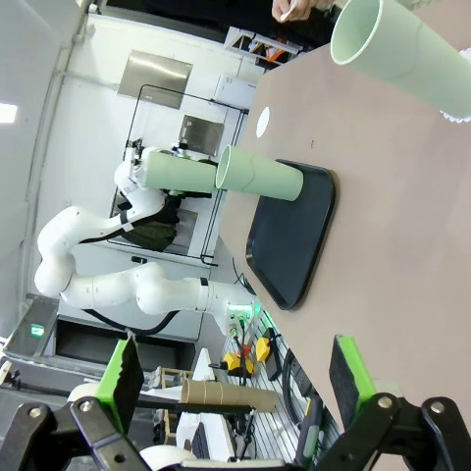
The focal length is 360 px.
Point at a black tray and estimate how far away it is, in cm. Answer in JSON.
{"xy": [288, 230], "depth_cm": 70.3}
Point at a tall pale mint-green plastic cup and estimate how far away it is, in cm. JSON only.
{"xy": [380, 39], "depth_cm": 24.1}
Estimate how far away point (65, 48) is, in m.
3.563
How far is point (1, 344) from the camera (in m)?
3.404
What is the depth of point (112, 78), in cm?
391.9
